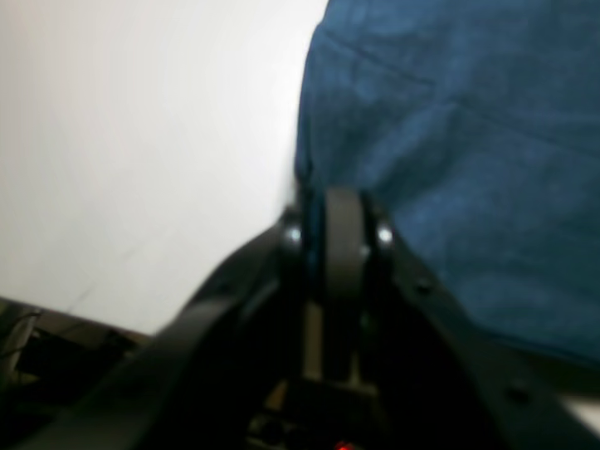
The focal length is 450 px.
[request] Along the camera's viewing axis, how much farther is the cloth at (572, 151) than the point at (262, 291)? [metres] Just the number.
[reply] 0.079
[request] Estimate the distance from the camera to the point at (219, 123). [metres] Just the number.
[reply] 0.182
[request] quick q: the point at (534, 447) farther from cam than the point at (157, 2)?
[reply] No
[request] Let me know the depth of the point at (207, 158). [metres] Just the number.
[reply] 0.178
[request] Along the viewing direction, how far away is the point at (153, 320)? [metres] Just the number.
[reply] 0.158
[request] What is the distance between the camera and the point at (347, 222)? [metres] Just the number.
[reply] 0.103
